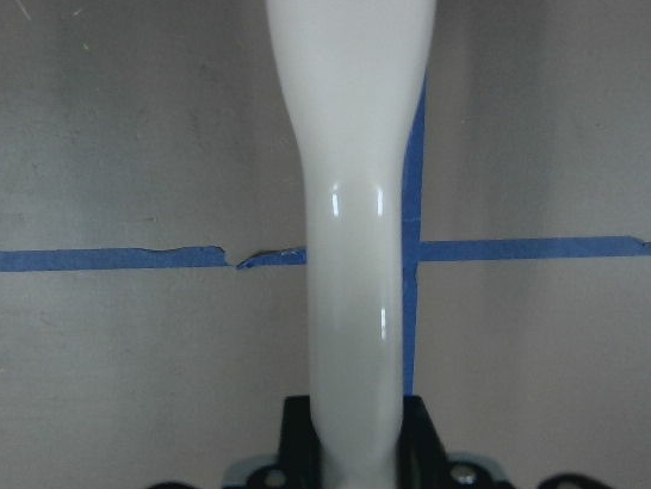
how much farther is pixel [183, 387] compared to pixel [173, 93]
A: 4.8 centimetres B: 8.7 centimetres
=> A
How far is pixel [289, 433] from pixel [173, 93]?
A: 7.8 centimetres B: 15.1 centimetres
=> B
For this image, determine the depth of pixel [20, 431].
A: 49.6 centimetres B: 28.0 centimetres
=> B
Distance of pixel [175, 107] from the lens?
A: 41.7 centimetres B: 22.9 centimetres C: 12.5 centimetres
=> B
